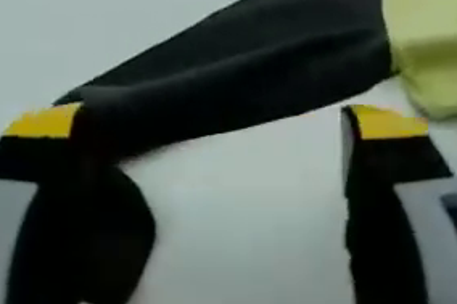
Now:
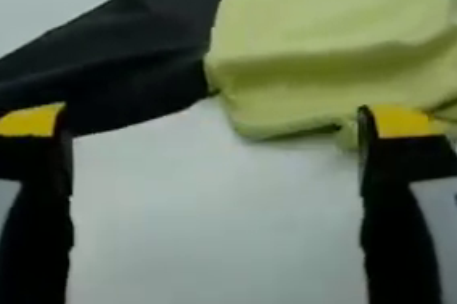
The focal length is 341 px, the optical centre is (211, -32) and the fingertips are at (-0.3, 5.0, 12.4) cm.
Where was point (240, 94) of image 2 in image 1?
[421, 74]
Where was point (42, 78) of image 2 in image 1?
[224, 64]
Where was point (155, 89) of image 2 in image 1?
[332, 75]
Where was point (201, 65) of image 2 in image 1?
[388, 46]
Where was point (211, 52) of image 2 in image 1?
[391, 34]
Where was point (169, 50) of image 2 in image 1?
[337, 36]
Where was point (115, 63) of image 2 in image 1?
[291, 49]
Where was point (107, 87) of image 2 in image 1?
[286, 74]
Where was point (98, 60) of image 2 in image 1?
[281, 42]
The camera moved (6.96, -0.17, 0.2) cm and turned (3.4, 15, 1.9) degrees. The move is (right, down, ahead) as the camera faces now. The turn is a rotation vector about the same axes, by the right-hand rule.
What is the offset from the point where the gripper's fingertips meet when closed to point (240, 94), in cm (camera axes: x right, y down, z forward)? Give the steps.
Match in image 1: (421, 74)
Lens distortion: too large to triangulate
Depth ≈ 21.5 cm
Right of the camera ≈ 2.0 cm
Down from the camera ≈ 8.3 cm
From the fingertips = (right, down, depth) − fingertips = (2.0, 8.3, 21.5) − (-0.3, 5.0, 12.4) = (2.3, 3.3, 9.1) cm
Would the fingertips close on that exact spot? no
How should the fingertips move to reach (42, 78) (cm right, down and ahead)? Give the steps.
Match in image 1: (224, 64)
Lens distortion: too large to triangulate
Depth ≈ 19.8 cm
Right of the camera ≈ -11.2 cm
Down from the camera ≈ 7.2 cm
From the fingertips = (right, down, depth) − fingertips = (-11.2, 7.2, 19.8) − (-0.3, 5.0, 12.4) = (-10.9, 2.2, 7.4) cm
Would the fingertips close on that exact spot? no
